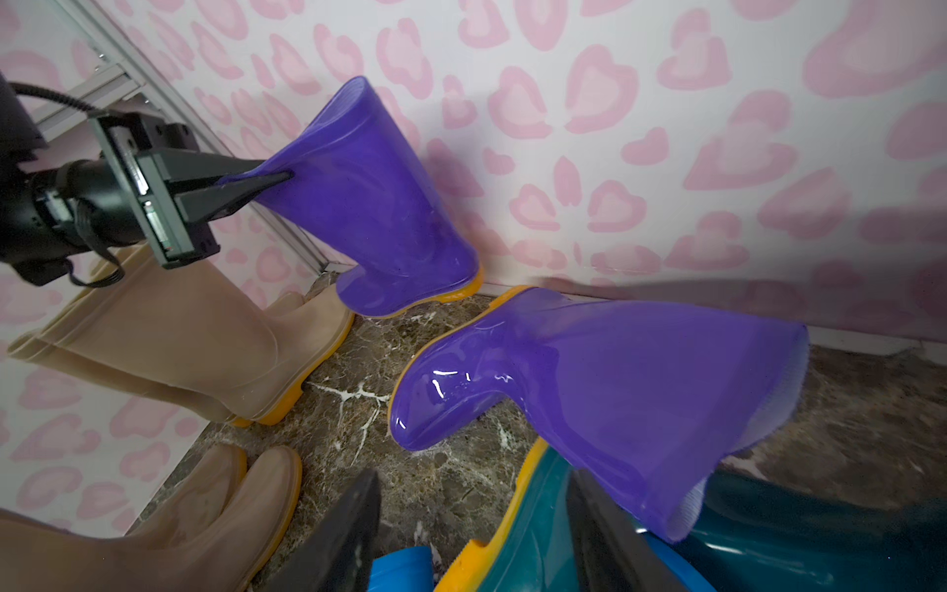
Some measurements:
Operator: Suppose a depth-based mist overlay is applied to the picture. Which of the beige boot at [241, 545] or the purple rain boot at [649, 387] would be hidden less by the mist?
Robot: The purple rain boot
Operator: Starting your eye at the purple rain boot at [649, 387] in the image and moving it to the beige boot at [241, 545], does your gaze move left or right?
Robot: Left
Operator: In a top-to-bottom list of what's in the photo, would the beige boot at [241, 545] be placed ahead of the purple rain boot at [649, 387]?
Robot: No
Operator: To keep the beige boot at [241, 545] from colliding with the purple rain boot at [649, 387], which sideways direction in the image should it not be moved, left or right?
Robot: Right
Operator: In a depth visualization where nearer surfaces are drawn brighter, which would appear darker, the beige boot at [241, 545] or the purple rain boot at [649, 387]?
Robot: The beige boot
